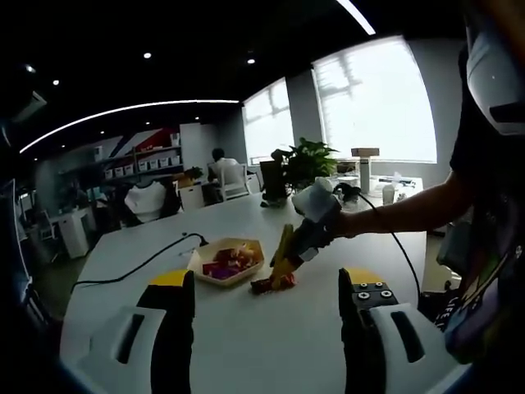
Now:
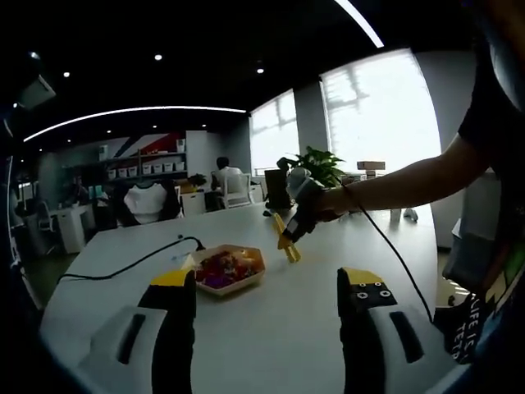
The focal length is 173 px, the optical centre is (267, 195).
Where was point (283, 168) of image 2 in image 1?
[277, 160]
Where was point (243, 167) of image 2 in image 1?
[238, 157]
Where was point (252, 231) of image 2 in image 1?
[250, 222]
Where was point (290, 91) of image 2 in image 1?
[283, 79]
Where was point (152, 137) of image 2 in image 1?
[146, 133]
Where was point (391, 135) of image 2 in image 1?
[385, 122]
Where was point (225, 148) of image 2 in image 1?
[219, 138]
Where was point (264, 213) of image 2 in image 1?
[261, 204]
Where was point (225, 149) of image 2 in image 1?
[220, 140]
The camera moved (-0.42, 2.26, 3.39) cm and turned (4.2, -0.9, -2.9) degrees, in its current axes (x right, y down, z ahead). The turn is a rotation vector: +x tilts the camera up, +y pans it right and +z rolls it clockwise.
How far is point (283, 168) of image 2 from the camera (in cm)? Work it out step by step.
In image 1: (277, 160)
Lens distortion: small
With the camera's turn undone = (277, 160) rotated by (-4.2, 0.9, 2.9) degrees = (281, 174)
Shift in y = 174 - 168 = 6 px, too small to triangulate
Depth by eye ≈ 95.8 cm
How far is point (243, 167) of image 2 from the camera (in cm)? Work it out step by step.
In image 1: (238, 157)
Lens distortion: small
With the camera's turn undone = (238, 157) rotated by (-4.2, 0.9, 2.9) degrees = (243, 169)
Shift in y = 169 - 167 = 2 px, too small to triangulate
Depth by eye ≈ 462.1 cm
